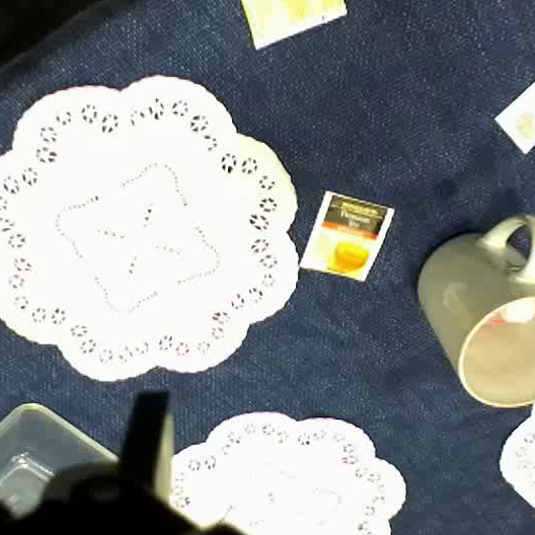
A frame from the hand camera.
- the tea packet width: 0.057 m.
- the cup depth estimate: 0.537 m.
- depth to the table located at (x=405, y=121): 0.541 m.
